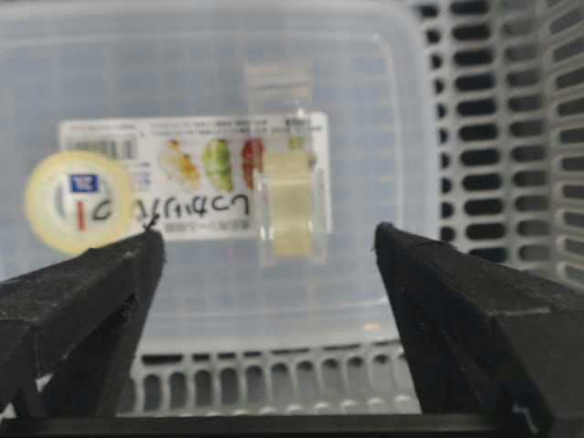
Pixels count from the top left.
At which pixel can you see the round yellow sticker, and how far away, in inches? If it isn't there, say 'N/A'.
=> (70, 202), 9.9 in
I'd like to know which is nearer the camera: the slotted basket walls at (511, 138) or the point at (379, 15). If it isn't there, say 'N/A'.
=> the point at (379, 15)
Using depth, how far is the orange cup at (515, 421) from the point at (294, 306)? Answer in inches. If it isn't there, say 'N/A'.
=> N/A
